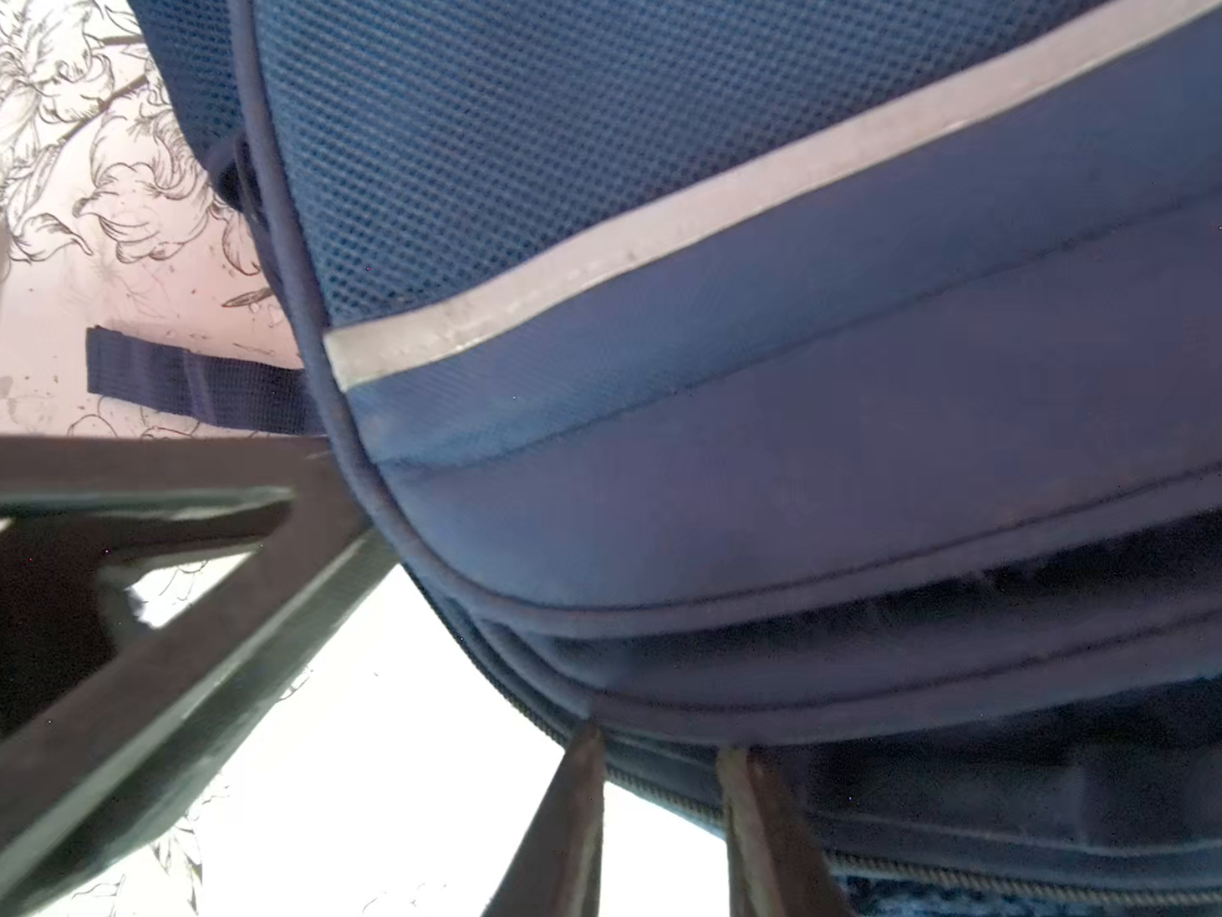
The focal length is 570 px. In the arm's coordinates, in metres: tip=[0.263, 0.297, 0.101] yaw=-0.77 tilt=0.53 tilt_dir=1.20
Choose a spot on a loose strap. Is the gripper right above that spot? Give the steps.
Loose strap: pixel (202, 389)
Where the gripper would land: (652, 751)
Offset right in the image ≈ -0.193 m
Offset up in the image ≈ 0.067 m
Image right, in the arm's axes = (cos(yaw), sin(yaw)) = (cos(-0.77), sin(-0.77)) = (0.718, -0.696)
Image up, in the arm's axes = (-sin(yaw), cos(yaw)) = (0.696, 0.718)
Move = offset right × image right + offset up × image up = -0.193 × (0.718, -0.696) + 0.067 × (0.696, 0.718) = (-0.092, 0.182) m
New position = tip + move = (0.263, 0.297) + (-0.092, 0.182) = (0.171, 0.479) m
Length of the move = √((-0.092)² + 0.182²) = 0.204 m
Lined up (within 0.02 m)? 0.204 ≥ 0.02, so no
